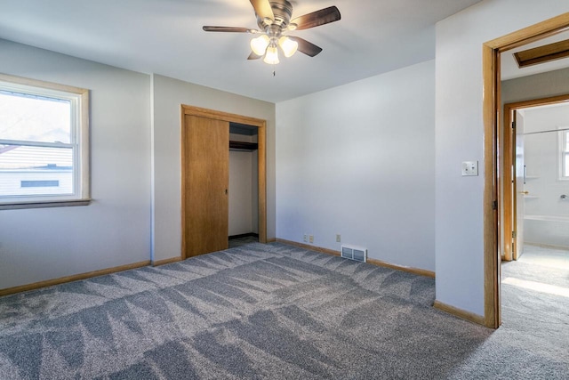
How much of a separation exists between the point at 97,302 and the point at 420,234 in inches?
139

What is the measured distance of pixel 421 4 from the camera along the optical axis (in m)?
2.18

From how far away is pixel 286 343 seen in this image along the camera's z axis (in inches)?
76.4

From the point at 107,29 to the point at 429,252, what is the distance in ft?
13.4

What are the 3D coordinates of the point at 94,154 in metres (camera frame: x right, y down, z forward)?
(-2.25, -0.42, 3.28)

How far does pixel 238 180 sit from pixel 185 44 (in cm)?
322

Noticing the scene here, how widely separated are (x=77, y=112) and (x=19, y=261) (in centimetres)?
170

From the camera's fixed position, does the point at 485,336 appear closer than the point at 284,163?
Yes

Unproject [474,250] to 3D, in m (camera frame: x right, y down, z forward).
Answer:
(1.50, 0.48, 2.19)

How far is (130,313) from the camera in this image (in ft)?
7.86

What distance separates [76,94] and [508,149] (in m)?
5.58

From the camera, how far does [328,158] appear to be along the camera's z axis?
4.28 meters

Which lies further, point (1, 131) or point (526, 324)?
point (1, 131)

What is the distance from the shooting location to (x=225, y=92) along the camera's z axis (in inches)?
174

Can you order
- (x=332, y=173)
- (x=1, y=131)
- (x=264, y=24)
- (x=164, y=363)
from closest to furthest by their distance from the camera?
(x=164, y=363) → (x=264, y=24) → (x=1, y=131) → (x=332, y=173)

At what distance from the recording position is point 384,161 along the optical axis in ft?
12.0

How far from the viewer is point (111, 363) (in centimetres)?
174

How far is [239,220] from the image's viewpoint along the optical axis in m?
5.78

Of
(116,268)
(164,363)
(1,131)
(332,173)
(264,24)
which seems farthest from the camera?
(332,173)

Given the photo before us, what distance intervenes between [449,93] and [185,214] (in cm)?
352

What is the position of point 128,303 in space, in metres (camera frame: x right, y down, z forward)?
(-1.47, 1.06, 2.61)

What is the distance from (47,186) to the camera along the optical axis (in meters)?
3.04

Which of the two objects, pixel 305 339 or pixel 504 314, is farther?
pixel 504 314
